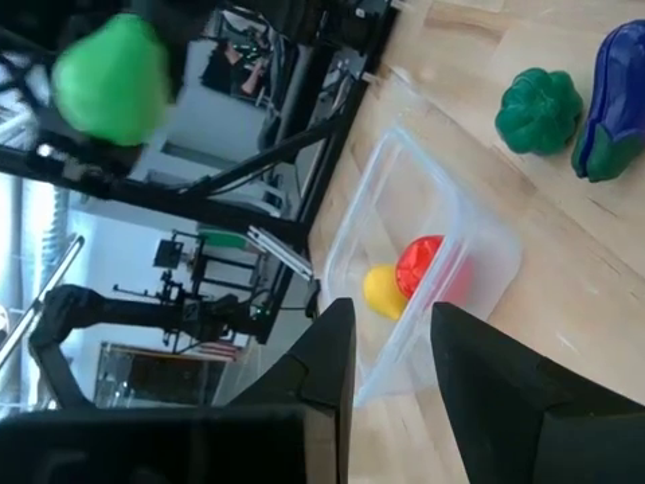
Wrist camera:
Measure how far the dark green vegetable at column 539, row 110 and the purple eggplant at column 629, row 88 are from each other. (Unit: inches) Answer: 2.0
Compared with the purple eggplant at column 629, row 88, is the spot at pixel column 198, row 120 farther from the camera? Reply YES or NO. Answer: YES.
Camera distance of the spot at pixel column 597, row 186 in inches? Answer: 9.0
Report the depth value at the spot at pixel column 465, row 252. (Unit: inches) Answer: 9.3
Estimate the distance from the camera to the dark green vegetable at column 539, row 110. (Unit: inches) Answer: 9.3
How far is it from the spot at pixel column 433, row 383 over to the spot at pixel column 53, row 244 in inches? Answer: 183.8
